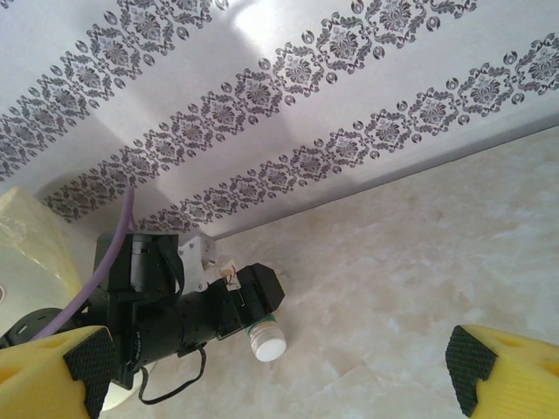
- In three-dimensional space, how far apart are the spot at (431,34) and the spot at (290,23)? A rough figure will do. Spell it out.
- One hundred fifty-one millimetres
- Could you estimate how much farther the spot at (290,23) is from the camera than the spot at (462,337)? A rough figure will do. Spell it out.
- Two hundred eighty-three millimetres
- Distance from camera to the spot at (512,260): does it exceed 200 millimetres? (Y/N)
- Y
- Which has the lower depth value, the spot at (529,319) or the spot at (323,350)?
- The spot at (529,319)
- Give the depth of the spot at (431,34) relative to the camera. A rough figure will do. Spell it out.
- Three hundred sixty-two millimetres
